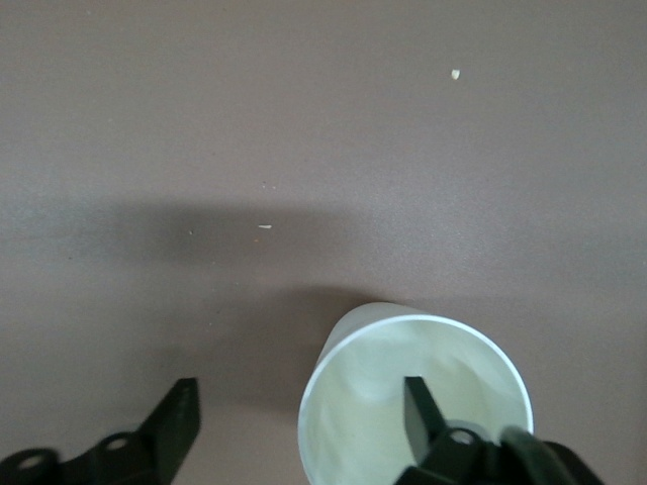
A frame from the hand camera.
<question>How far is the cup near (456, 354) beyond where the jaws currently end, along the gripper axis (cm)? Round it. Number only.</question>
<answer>2</answer>
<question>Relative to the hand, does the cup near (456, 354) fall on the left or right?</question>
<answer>right</answer>
